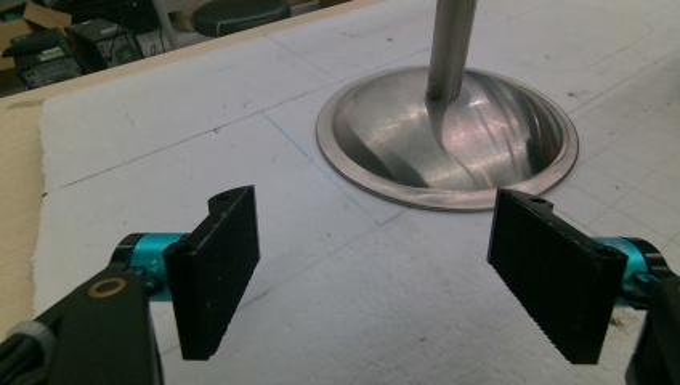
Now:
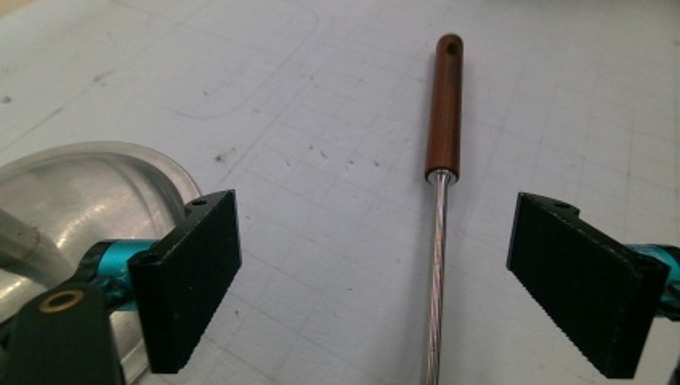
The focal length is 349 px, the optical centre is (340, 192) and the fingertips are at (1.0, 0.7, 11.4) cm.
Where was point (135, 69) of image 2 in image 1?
[481, 37]
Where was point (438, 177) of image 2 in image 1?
out of view
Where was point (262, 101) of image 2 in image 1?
[605, 69]
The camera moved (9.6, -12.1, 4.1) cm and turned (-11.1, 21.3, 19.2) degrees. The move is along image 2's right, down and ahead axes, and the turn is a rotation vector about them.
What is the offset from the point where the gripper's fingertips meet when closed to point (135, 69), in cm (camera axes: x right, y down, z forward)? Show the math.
In image 1: (481, 37)
Lens distortion: small
Without the rotation = (481, 37) rotated by (11.1, -21.3, -19.2) degrees = (281, -61)
Parallax in x = 281 − 135 = 146 px
Pixels from centre = 281 − 340 = -59 px
Depth = (focal length × move right − pixels from centre × move ahead) / parallax = (349 × 9.6 − (-59) × 4.1) / 146 = (3350.4 − (-241.9)) / 146 = 3592.3 / 146 = 24.6 cm
Right of the camera ≈ -14.6 cm
Down from the camera ≈ -8.8 cm
Offset = (right, down, depth) − fingertips = (-14.6, -8.8, 24.6) − (1.0, 0.7, 11.4) = (-15.6, -9.5, 13.2) cm
If I closed now, would that point be between the fingertips? no
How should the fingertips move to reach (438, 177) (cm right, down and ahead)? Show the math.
In image 1: out of view, so can't triangulate
Estimated depth ≈ 17.3 cm
Right of the camera = (x − centre x) × depth / focal length = (438 − 340) × 17.3 / 349 = 4.9 cm
Down from the camera = (y − centre y) × depth / focal length = (177 − 192) × 17.3 / 349 = -0.7 cm
Offset = (right, down, depth) − fingertips = (4.9, -0.7, 17.3) − (1.0, 0.7, 11.4) = (3.9, -1.4, 5.9) cm
If I closed now, would that point be between the fingertips? no
